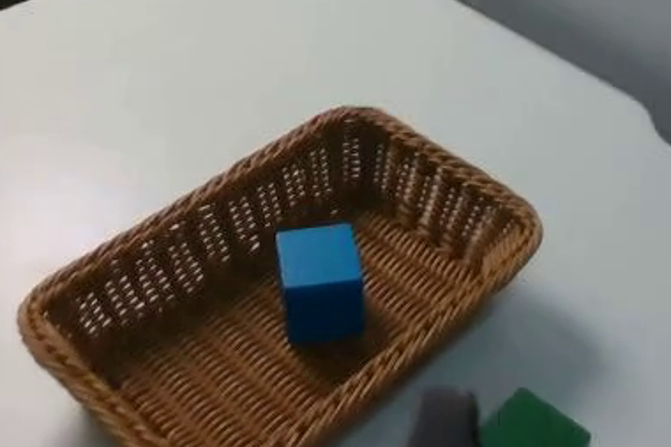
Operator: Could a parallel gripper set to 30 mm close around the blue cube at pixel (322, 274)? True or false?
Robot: False.
